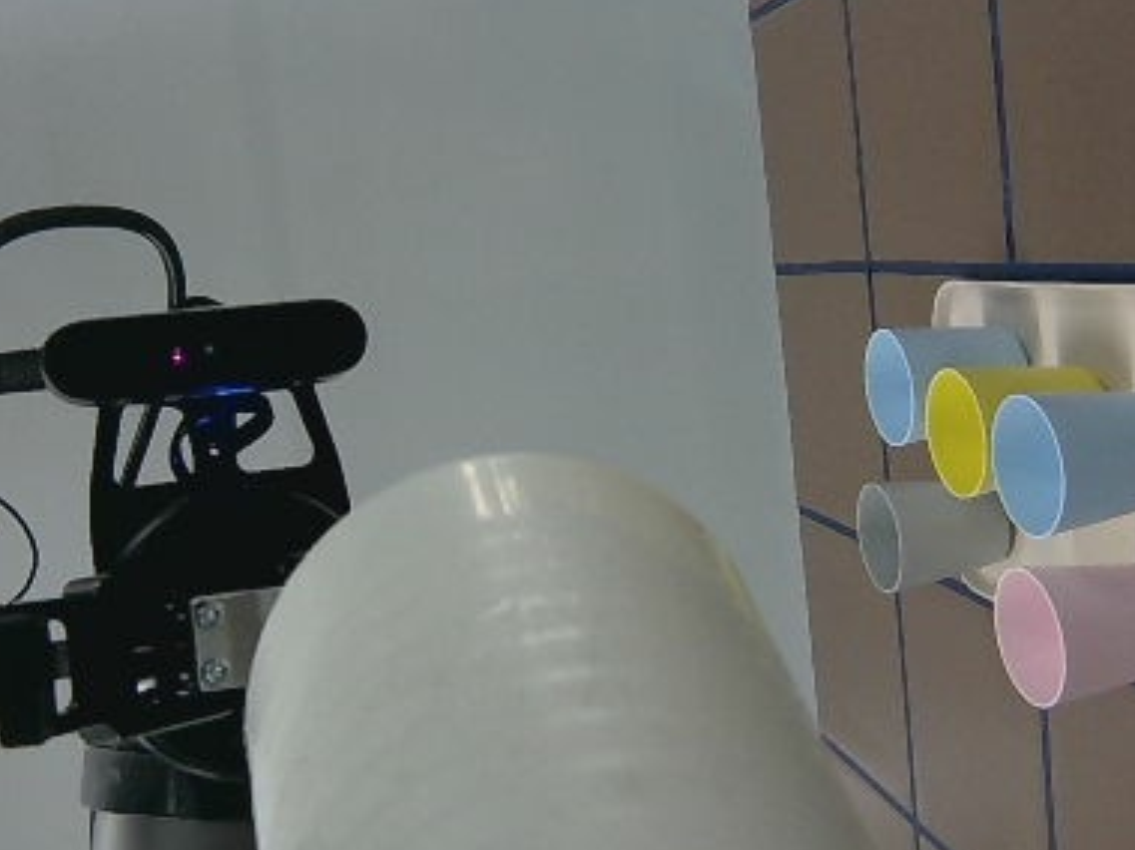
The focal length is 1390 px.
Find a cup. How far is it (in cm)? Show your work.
Position in the image: (1079, 630)
Endpoints: (1093, 567), (1101, 693)
Size in pixels = sqrt((1101 - 1093)^2 + (693 - 567)^2) = 126 px
Actual size: about 6.6 cm
Depth = focal length * actual size / size in pixels = 1390 * 6.6 / 126 = 72.8 cm
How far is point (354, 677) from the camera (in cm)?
15.8
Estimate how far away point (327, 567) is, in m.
0.179
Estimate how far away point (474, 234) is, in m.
2.309
